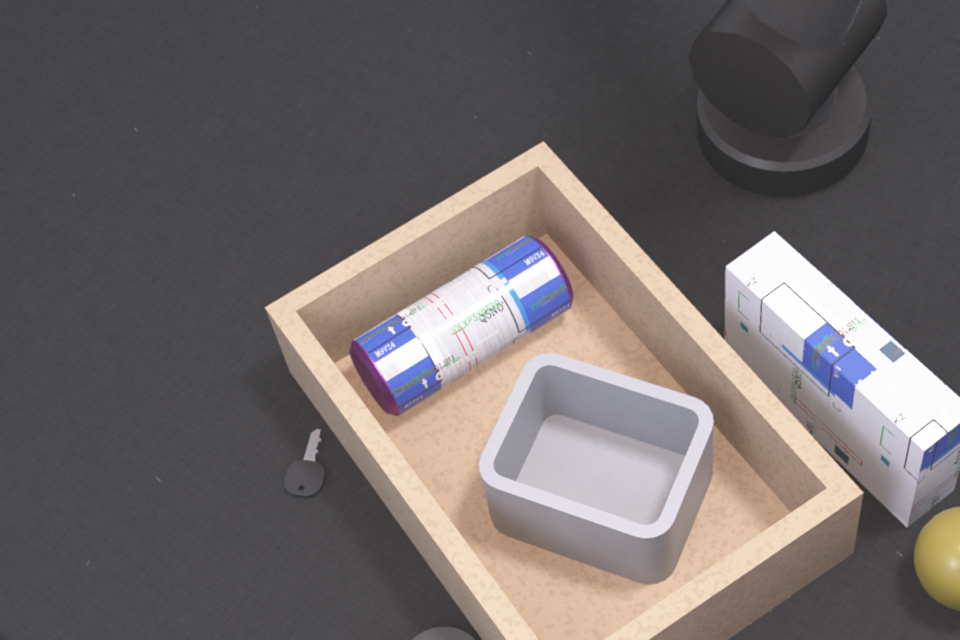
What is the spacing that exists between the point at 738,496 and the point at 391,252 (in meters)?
0.250

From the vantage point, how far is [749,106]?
1074mm

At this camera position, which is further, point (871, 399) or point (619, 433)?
point (619, 433)

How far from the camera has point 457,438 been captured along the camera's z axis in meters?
1.054

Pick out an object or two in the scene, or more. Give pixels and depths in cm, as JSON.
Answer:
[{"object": "key", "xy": [306, 472], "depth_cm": 105.2}, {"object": "can", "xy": [461, 325], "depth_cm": 103.8}]

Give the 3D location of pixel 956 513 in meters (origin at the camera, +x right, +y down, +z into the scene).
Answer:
(0.257, 0.104, 0.942)

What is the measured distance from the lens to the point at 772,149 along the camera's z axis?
1105mm

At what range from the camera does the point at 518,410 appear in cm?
99.1

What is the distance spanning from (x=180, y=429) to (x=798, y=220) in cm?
41.1

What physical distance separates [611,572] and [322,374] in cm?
20.0

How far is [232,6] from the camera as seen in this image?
4.167ft

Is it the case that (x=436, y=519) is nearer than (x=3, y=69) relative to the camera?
Yes

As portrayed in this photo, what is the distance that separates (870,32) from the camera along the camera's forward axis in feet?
3.501

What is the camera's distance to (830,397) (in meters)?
0.977

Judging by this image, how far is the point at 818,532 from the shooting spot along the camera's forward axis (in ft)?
3.054

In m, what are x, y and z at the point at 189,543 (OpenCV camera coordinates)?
(-0.173, 0.133, 1.039)

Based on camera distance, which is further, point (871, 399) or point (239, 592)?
point (239, 592)

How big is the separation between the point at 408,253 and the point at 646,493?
7.95 inches
